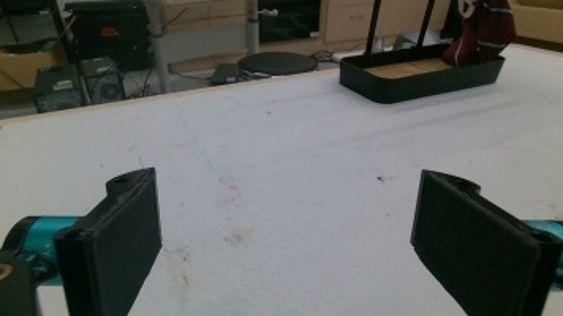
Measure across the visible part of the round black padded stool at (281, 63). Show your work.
Real size ≈ 30.4 cm
Edges: (238, 65), (317, 62)
Size in pixels = √((317 - 238)² + (65 - 62)²) = 79 px
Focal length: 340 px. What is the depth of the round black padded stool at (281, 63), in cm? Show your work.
Distance from the camera = focal length × real size / size in pixels = 340 × 30.4 / 79 = 130.8 cm
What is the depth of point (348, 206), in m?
0.25
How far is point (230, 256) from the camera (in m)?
0.21
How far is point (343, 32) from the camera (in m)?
2.80
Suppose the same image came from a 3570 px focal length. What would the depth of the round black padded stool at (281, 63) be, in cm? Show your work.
Distance from the camera = focal length × real size / size in pixels = 3570 × 30.4 / 79 = 1373.8 cm
